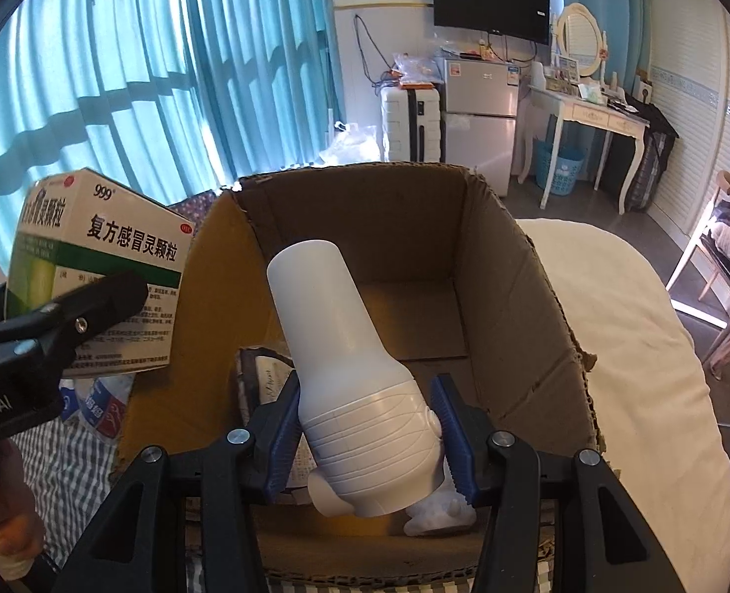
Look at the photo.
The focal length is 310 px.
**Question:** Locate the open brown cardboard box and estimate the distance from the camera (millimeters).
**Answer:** 511,284, 191 mm

